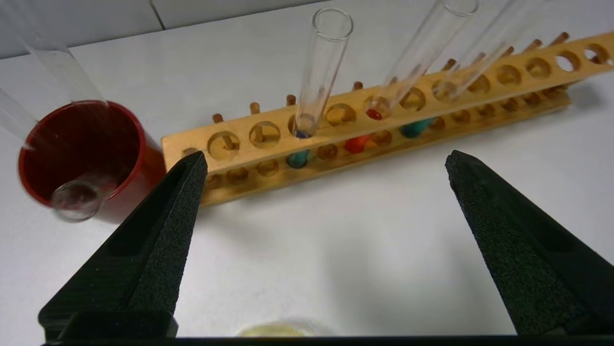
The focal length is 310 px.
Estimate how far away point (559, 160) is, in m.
0.327
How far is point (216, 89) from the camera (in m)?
0.333
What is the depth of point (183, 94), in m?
0.329
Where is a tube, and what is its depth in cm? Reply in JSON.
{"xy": [333, 23], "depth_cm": 13.8}
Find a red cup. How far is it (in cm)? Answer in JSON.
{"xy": [88, 138], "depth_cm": 24.3}
